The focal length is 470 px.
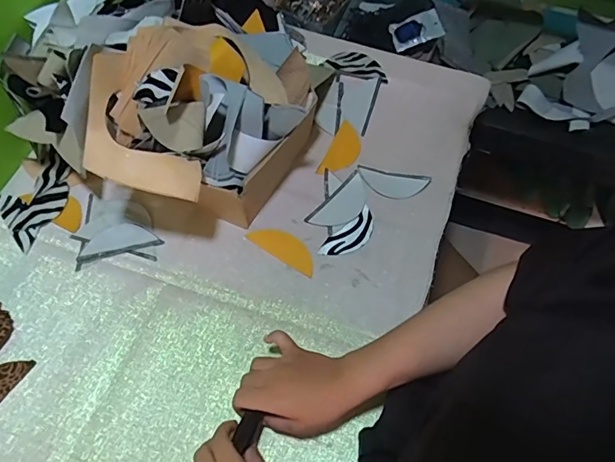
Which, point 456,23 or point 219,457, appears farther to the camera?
point 456,23

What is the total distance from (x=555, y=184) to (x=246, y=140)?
0.95m

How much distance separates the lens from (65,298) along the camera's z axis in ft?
1.94

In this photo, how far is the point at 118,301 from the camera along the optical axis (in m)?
0.60

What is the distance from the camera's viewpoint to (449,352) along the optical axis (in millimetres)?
429

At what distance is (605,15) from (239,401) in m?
1.08

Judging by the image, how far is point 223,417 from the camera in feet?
1.76

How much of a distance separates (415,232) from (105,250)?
0.42m

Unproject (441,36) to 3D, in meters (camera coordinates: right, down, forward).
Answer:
(0.260, -0.376, 0.911)

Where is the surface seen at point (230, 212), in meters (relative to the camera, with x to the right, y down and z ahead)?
(-0.107, -0.026, 0.651)

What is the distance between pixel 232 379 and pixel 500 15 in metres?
0.90

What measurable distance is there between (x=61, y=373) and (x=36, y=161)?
1.021 feet

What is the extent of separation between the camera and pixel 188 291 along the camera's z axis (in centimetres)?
61.1

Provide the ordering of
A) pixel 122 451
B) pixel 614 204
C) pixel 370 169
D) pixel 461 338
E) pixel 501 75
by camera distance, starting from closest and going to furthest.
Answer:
pixel 461 338, pixel 122 451, pixel 370 169, pixel 501 75, pixel 614 204

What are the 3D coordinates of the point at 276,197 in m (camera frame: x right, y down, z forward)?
(-0.044, -0.049, 0.682)

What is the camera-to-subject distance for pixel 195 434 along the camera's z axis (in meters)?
0.53

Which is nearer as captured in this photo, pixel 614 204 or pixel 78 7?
pixel 78 7

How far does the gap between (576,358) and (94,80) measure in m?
0.48

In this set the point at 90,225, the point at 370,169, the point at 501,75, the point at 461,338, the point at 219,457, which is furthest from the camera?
the point at 501,75

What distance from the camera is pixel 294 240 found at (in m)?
0.65

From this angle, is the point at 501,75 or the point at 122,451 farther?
the point at 501,75

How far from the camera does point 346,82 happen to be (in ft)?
2.56

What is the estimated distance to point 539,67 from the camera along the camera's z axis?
92.1 cm
